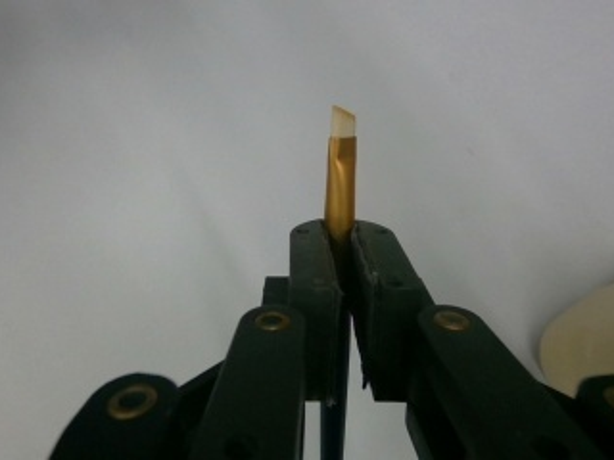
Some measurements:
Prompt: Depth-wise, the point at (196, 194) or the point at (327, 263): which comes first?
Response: the point at (327, 263)

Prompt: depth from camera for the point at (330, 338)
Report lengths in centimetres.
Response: 7.9 cm

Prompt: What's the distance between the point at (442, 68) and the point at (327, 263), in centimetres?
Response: 16.6 cm

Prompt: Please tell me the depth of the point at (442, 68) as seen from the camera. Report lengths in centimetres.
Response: 21.1 cm

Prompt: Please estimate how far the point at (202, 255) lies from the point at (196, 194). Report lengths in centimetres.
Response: 3.0 cm

